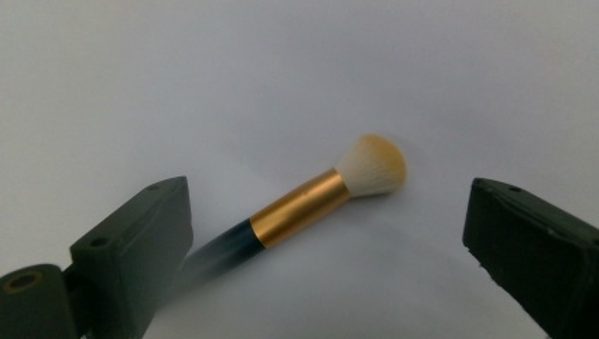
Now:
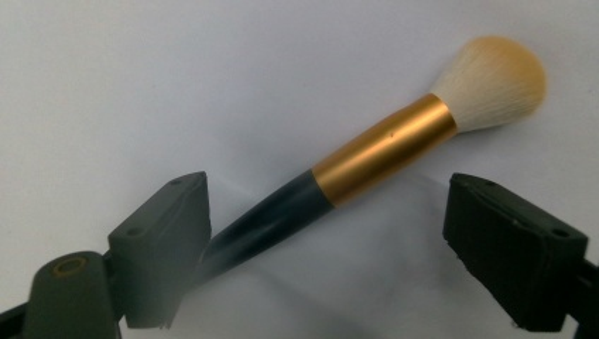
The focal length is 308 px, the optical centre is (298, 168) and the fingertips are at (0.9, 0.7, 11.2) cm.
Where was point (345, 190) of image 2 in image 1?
[273, 234]
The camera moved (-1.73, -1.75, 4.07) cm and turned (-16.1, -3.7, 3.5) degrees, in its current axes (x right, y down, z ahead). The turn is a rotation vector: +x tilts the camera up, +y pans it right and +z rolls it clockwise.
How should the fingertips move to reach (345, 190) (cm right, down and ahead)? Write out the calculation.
Match in image 1: (273, 234)
Lens distortion: small
With the camera's turn undone = (273, 234) rotated by (16.1, 3.7, -3.5) degrees = (295, 147)
Parallax in x = 295 - 345 = -50 px
Pixels from centre = 295 - 298 = -3 px
Depth = (focal length · move right - pixels from centre · move ahead) / parallax = (308 · (-1.73) - (-3) · 4.07) / (-50) = (-532.84 - (-12.21)) / (-50) = -520.63 / (-50) = 10.4 cm
Right of the camera = (x - centre x) · depth / focal length = (345 - 298) · 10.4 / 308 = 1.6 cm
Down from the camera = (y - centre y) · depth / focal length = (190 - 168) · 10.4 / 308 = 0.7 cm
Offset = (right, down, depth) - fingertips = (1.6, 0.7, 10.4) - (0.9, 0.7, 11.2) = (0.7, 0.0, -0.8) cm
Would closing now pinch that exact spot? yes
